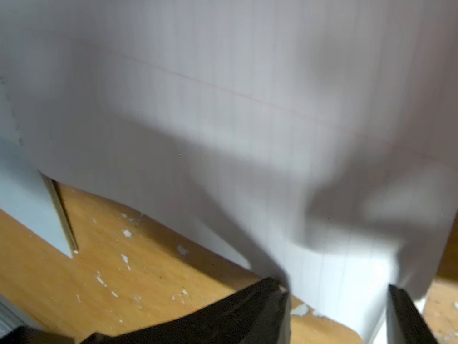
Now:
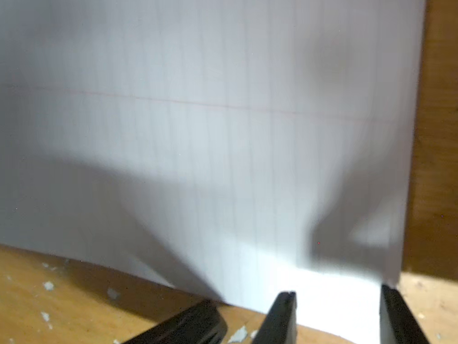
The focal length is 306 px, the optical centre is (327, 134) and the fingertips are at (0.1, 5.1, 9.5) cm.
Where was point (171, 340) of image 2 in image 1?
[237, 315]
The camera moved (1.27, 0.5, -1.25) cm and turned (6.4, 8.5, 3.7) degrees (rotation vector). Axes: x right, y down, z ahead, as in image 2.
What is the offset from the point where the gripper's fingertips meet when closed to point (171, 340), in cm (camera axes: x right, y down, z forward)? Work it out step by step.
Match in image 1: (237, 315)
Lens distortion: small
With the camera's turn undone = (237, 315) rotated by (-6.4, -8.5, -3.7) degrees = (190, 385)
Shift in y = 385 − 340 = 45 px
Pixels from centre = 385 − 134 = 251 px
Depth = (focal length × move down − pixels from centre × move ahead) / shift = (306 × 0.5 − 251 × (-1.25)) / 45 = (153 − (-313.75)) / 45 = 466.75 / 45 = 10.4 cm
Right of the camera ≈ -5.3 cm
Down from the camera ≈ 6.5 cm
Offset = (right, down, depth) − fingertips = (-5.3, 6.5, 10.4) − (0.1, 5.1, 9.5) = (-5.4, 1.4, 0.9) cm
Would closing now pinch that exact spot? no
